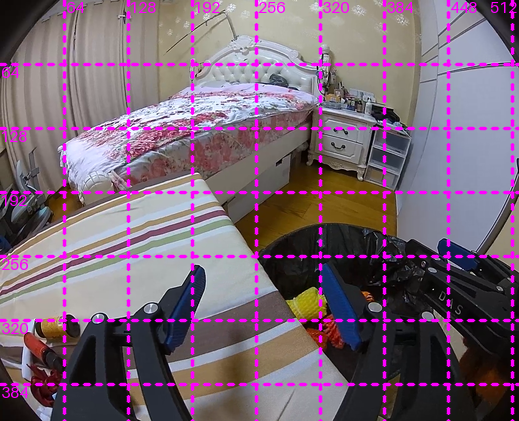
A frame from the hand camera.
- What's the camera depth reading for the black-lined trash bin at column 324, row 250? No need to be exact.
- Depth: 33 cm.
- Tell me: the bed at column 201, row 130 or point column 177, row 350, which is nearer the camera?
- I'd say point column 177, row 350.
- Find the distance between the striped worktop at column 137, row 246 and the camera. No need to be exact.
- It's about 20 cm away.
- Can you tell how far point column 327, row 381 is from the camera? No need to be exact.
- 10 cm, roughly.
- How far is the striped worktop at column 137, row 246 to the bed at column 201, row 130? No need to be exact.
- Roughly 59 cm.
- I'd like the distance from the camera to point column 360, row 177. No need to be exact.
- 158 cm, roughly.
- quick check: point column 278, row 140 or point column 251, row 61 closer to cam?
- Point column 278, row 140, by the look of it.
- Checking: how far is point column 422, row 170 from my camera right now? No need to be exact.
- Point column 422, row 170 sits about 83 cm away.
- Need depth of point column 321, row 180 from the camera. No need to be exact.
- About 158 cm from the camera.
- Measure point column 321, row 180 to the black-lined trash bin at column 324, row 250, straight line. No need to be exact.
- About 136 cm apart.
